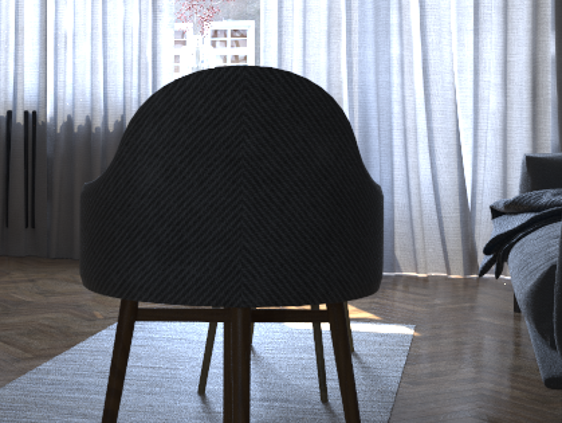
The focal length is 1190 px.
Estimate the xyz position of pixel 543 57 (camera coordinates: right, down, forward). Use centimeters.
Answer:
(117, -70, 544)

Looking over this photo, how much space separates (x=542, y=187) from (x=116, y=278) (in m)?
2.39

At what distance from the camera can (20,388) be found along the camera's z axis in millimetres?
3082

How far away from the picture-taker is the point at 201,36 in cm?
594

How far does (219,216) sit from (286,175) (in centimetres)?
15

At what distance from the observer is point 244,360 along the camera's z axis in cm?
230

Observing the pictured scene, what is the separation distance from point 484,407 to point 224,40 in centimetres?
343

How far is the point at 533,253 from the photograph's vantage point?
328 centimetres

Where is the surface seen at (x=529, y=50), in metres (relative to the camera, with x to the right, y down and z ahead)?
(1.12, -0.73, 5.50)

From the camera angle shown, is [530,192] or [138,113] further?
[530,192]

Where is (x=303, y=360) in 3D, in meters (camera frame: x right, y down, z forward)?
(0.06, 0.43, 3.55)

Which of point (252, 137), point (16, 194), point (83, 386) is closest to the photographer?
point (252, 137)

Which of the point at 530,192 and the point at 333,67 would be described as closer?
the point at 530,192

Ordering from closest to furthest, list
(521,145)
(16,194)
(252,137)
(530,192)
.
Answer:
1. (252,137)
2. (530,192)
3. (521,145)
4. (16,194)

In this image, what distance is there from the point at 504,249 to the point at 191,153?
1772 mm

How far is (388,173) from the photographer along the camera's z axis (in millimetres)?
5562

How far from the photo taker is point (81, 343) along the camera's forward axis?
12.2 feet

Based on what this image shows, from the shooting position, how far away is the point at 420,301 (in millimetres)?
4777

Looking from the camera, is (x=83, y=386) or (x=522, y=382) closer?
(x=83, y=386)

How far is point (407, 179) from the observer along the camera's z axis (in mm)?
5566

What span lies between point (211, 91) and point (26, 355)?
1625 mm

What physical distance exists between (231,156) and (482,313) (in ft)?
8.16

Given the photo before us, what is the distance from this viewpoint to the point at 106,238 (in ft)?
7.72
